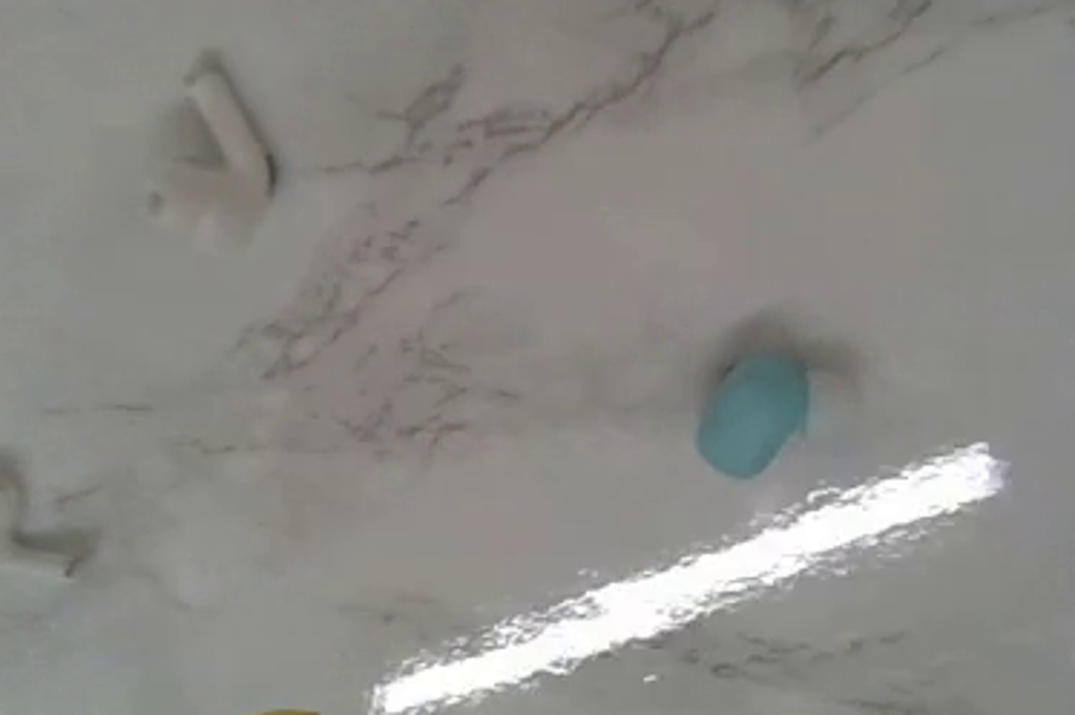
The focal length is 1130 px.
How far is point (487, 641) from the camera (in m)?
0.227
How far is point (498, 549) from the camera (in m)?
0.220
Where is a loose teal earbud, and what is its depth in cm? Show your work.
Pixel: (754, 412)
Edge pixels: (707, 460), (800, 359)
Apparent span = √((800 - 707)² + (460 - 359)²) = 137 px
Physical span ≈ 2.3 cm
Depth = focal length × physical span / apparent span = 1130 × 2.3 / 137 = 19.0 cm
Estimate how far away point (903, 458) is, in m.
0.196
